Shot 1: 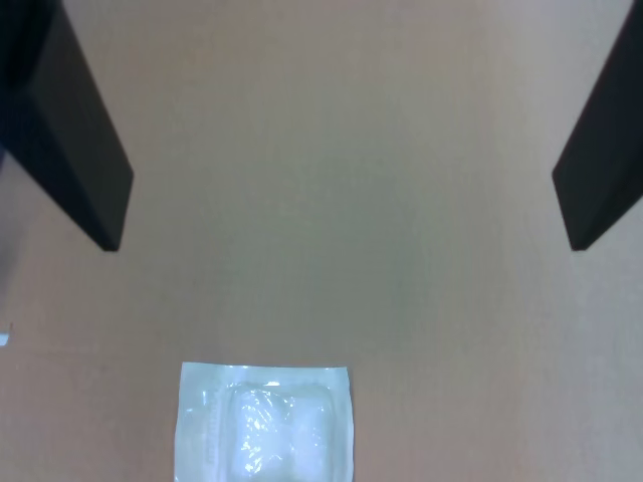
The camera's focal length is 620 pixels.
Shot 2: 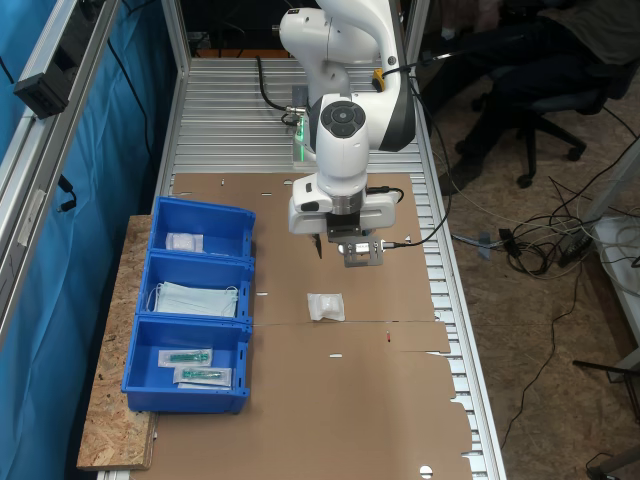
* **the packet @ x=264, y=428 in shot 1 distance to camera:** 0.28 meters
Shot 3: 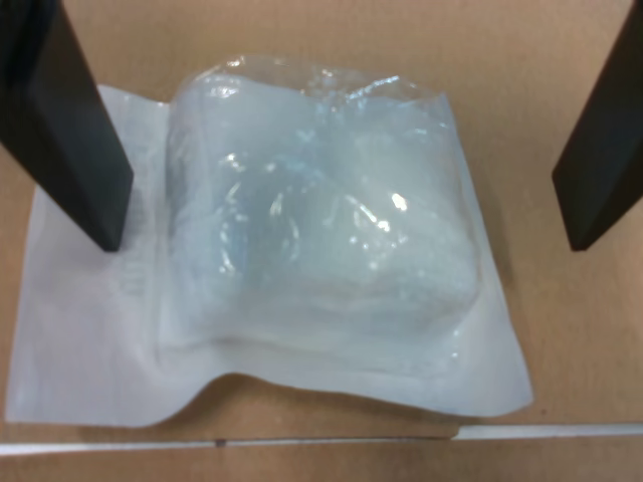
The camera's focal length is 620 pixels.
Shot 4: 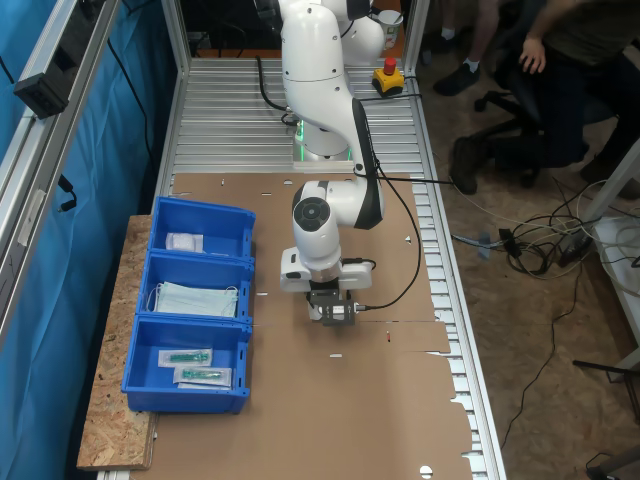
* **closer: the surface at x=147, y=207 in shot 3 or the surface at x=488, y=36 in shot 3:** the surface at x=147, y=207 in shot 3
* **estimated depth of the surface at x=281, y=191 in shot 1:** 0.38 meters
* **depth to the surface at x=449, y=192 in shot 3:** 0.11 meters
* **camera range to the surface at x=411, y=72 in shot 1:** 0.42 meters
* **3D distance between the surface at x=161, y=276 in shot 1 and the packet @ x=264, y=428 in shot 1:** 0.11 meters
